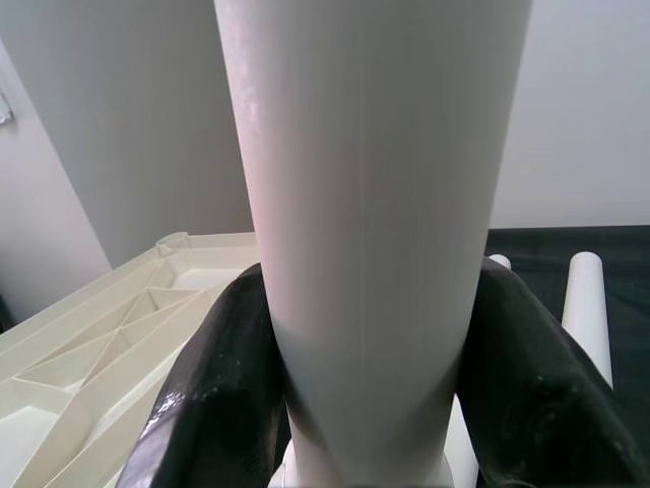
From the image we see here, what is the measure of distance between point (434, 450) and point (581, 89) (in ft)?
1.69

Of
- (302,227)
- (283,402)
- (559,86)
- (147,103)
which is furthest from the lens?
(147,103)

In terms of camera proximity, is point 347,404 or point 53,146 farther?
point 53,146

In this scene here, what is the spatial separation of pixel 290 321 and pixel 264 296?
1.0cm

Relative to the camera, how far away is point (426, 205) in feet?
0.17

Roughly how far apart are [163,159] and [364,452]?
838mm

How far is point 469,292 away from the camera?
6.1 cm

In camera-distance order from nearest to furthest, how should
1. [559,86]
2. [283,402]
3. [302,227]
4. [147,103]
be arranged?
[302,227] < [283,402] < [559,86] < [147,103]

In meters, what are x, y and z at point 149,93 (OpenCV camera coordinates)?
(-0.344, -0.285, 0.790)

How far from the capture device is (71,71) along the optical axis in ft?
2.62

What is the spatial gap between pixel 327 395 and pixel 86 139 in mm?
938

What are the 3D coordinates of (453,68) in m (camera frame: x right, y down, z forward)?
(0.016, -0.022, 0.051)

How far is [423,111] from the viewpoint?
0.170 ft

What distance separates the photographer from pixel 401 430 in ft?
0.22

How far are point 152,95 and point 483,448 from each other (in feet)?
2.86

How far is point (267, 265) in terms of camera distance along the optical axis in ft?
0.20

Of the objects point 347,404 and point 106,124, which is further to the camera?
point 106,124

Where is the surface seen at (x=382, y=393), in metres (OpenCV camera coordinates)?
(0.008, 0.024, 0.063)

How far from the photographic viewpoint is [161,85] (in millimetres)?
786

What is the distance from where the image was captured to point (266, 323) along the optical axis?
0.212 ft

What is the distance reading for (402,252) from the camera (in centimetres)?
5.3

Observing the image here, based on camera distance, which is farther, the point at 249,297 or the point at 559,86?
the point at 559,86
